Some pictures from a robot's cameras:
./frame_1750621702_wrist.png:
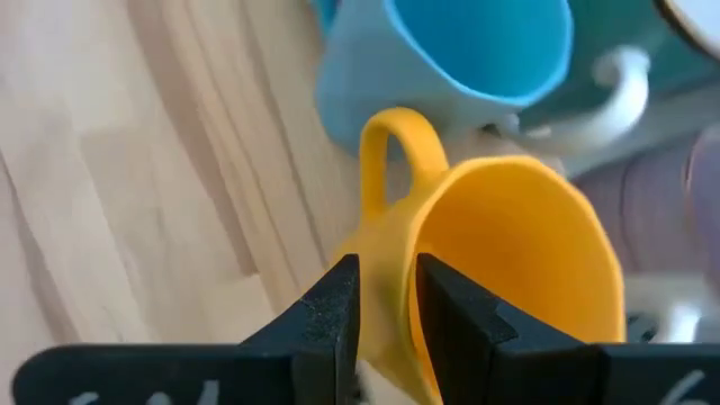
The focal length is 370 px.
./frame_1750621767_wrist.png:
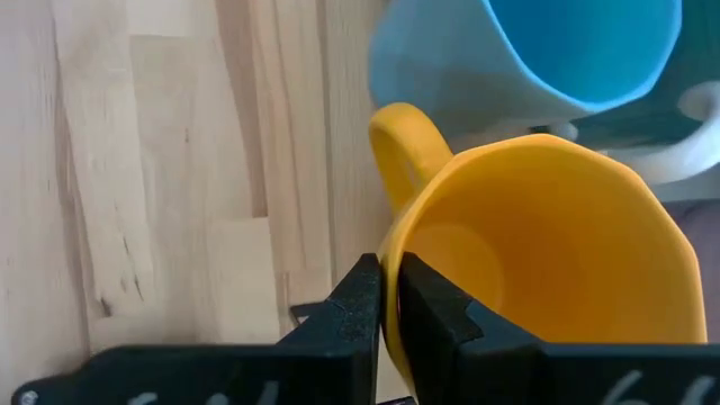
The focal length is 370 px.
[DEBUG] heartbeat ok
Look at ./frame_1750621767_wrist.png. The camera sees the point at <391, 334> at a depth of 8.9 cm.
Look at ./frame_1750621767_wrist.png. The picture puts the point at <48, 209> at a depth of 26.1 cm.
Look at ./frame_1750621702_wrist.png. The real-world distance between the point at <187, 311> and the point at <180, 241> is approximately 5.6 cm.
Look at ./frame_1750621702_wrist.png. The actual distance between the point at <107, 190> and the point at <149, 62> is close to 11.7 cm.
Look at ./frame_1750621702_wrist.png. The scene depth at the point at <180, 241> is 29.7 cm.
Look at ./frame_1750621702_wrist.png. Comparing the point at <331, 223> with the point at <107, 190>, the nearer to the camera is the point at <107, 190>.
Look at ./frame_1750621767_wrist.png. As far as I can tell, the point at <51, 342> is 26.1 cm from the camera.
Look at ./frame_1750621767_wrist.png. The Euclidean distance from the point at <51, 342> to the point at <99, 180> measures 12.2 cm.
